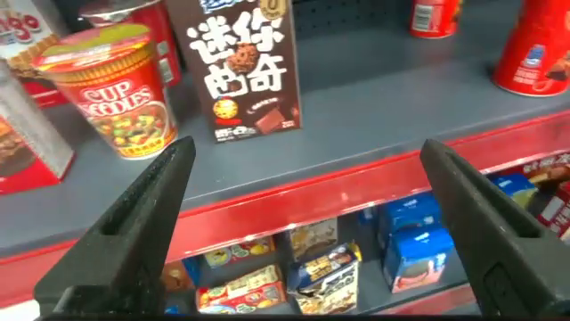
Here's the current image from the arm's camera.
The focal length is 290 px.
Give me the depth of the point at (13, 191). Measure in meters.
0.257m
How far is it from the cup noodle at (111, 89) over to the brown cookie box at (243, 68)? Measure in meters.
0.103m
Can you tell how far the cup noodle at (111, 89) is from the camera? Measure in meters.
0.223m
